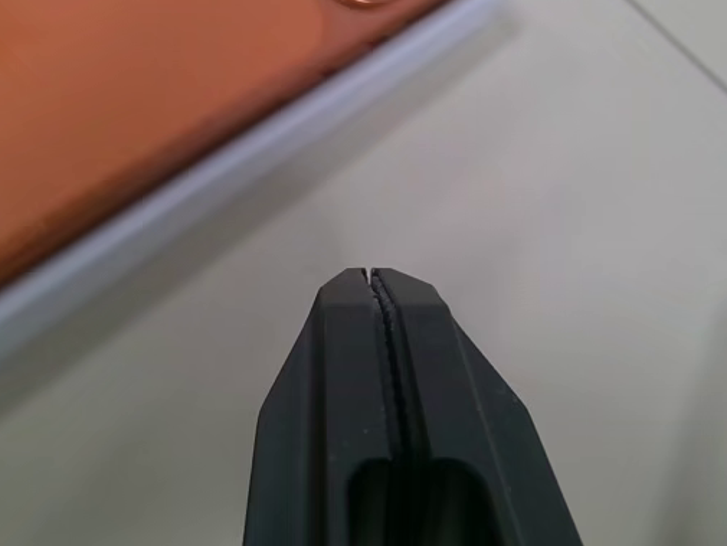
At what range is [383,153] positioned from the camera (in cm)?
14.5

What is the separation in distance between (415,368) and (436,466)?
0.44 inches

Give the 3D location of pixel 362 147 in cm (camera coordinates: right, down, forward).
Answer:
(0.0, -3.2, 14.3)

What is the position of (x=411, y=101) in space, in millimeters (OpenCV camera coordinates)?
(13, -46, 152)

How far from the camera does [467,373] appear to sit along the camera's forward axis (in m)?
0.07

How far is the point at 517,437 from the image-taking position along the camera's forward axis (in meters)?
0.06

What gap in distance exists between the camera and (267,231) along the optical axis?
12.9 cm

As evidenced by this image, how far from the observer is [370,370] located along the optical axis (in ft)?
0.22

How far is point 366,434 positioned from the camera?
0.203 ft

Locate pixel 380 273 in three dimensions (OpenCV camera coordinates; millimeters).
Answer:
(2, 0, 86)

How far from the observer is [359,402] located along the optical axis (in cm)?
6.4

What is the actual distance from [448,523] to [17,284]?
0.268 ft

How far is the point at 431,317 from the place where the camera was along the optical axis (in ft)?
0.24

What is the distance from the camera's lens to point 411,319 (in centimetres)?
7.3

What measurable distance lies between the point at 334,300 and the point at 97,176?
0.06 m

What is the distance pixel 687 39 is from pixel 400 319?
7.11 inches

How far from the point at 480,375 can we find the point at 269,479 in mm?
27

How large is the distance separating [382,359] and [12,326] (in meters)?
0.07
